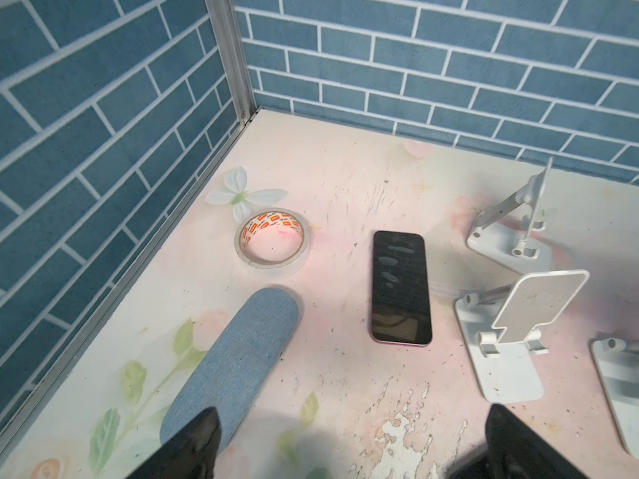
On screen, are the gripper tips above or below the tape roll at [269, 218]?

The gripper tips appear below the tape roll at [269, 218] in the picture.

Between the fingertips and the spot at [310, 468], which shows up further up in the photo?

The fingertips are further up in the photo.

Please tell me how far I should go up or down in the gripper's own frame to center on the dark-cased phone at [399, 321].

It's 11.2 centimetres down in the gripper's frame.

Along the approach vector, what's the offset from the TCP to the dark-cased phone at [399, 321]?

19.0 centimetres more.

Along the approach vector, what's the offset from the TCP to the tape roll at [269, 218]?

30.2 centimetres more.

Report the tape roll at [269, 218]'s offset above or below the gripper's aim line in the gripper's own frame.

Move 3.1 centimetres down.

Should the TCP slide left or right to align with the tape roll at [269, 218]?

Looks like left.

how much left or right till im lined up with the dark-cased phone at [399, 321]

Maybe 6.0 centimetres right.

